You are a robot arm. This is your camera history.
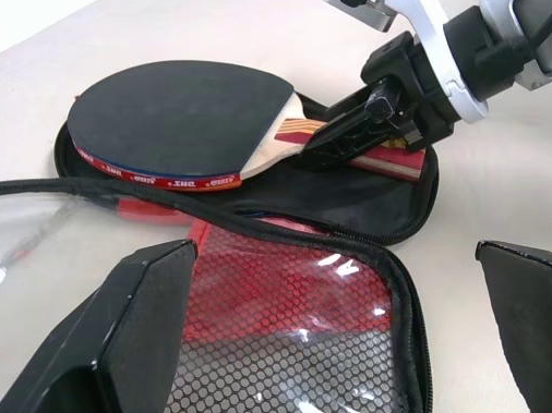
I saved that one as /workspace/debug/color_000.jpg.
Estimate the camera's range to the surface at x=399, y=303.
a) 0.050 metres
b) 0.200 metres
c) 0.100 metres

b

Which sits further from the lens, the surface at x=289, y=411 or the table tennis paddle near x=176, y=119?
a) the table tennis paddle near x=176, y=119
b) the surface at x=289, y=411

a

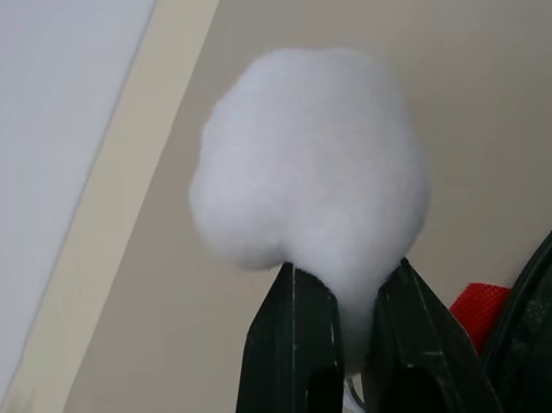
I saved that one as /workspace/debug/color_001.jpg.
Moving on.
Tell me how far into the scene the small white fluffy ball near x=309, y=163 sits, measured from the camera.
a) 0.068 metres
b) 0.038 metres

a

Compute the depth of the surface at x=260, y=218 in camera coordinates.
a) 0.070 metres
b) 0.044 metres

a

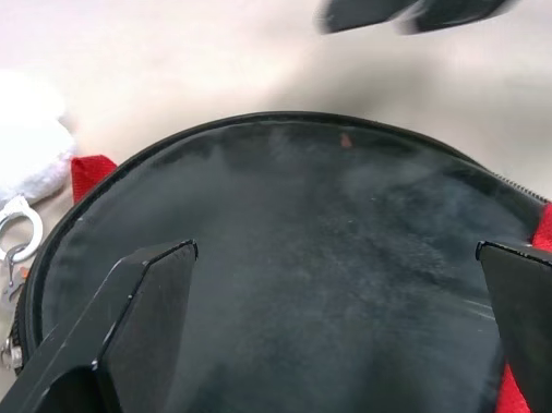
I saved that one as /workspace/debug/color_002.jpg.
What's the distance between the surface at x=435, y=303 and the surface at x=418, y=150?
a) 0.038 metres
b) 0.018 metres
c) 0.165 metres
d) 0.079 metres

d

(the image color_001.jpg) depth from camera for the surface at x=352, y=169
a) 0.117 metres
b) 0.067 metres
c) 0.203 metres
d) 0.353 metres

b

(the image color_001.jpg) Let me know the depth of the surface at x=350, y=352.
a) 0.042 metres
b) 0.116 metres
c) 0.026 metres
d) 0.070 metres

d

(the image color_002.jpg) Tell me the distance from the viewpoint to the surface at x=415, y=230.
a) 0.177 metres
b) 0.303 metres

a

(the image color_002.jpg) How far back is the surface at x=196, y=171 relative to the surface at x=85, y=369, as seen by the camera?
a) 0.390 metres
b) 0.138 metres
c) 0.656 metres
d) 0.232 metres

b

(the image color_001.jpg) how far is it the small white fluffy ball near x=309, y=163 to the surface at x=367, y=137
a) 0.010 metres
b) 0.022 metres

a

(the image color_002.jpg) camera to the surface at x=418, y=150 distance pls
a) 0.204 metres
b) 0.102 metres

a

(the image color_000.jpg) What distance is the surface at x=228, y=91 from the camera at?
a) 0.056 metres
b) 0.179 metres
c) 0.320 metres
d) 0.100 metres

c

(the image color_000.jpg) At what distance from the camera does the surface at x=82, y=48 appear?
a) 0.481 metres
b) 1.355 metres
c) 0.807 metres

a

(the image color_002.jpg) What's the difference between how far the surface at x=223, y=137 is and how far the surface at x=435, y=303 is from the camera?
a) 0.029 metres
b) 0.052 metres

b

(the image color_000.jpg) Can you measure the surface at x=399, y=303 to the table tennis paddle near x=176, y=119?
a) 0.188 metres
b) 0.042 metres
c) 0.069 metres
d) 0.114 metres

a

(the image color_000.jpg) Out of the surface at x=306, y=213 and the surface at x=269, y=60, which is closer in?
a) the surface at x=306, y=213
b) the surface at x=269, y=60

a

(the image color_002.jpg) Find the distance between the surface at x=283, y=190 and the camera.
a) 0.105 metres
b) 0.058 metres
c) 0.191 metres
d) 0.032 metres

c

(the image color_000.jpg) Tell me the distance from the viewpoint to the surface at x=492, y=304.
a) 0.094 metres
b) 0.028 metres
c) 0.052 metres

a

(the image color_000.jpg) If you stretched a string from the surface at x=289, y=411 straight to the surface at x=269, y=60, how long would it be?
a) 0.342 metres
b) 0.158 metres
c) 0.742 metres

a

